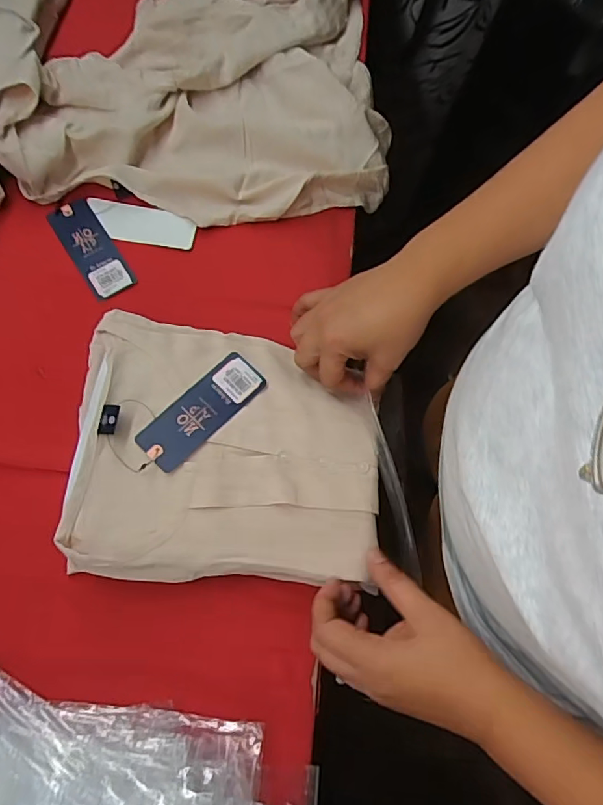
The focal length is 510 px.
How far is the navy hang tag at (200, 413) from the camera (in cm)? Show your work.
Opposite edges: (149, 460), (251, 365)
Real span ≈ 12.4 cm
Span in pixels = √((251 − 149)² + (460 − 365)²) = 139 px
Distance = focal length × real span / span in pixels = 510 × 12.4 / 139 = 45.5 cm
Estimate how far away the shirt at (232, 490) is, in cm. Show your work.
Opposite edges: (68, 474), (378, 474)
Real span ≈ 27.4 cm
Span in pixels = 378 − 68 = 310 px
Distance = focal length × real span / span in pixels = 510 × 27.4 / 310 = 45.1 cm
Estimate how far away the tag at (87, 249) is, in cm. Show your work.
Opposite edges: (62, 205), (120, 293)
Real span ≈ 11.0 cm
Span in pixels = √((120 − 62)² + (293 − 205)²) = 105 px
Distance = focal length × real span / span in pixels = 510 × 11.0 / 105 = 53.4 cm
